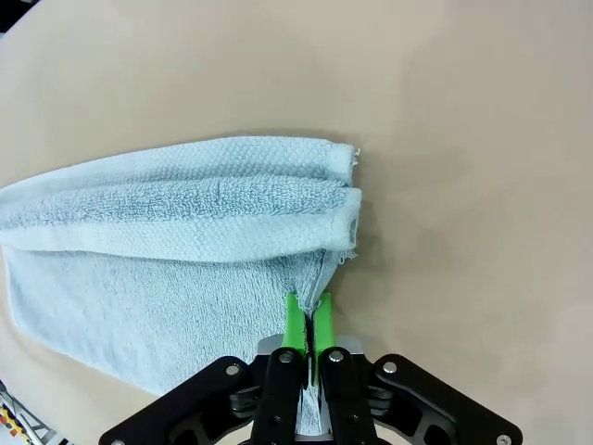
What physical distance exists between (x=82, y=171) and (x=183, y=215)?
0.097 metres

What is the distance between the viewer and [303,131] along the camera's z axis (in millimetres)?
134

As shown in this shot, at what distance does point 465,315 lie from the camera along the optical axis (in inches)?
5.41

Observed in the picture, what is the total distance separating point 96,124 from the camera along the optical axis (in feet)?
0.550

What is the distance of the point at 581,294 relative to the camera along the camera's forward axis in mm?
116

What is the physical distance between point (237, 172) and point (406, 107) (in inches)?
2.86

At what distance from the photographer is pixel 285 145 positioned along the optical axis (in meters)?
0.130

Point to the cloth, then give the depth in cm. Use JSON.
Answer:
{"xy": [185, 232], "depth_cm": 14.1}

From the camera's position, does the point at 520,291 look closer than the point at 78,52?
Yes

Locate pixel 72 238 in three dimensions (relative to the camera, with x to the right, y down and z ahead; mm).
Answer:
(-134, 6, 170)

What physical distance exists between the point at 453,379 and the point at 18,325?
1.284ft

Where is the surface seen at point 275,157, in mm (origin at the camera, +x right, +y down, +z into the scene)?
(-9, -28, 130)

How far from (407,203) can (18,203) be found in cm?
27.0

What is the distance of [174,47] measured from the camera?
0.139 m

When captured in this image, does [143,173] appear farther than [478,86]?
Yes

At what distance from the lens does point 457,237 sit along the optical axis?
0.423 feet

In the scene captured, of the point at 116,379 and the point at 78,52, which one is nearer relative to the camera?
the point at 78,52

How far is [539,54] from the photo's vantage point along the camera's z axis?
9.4 centimetres
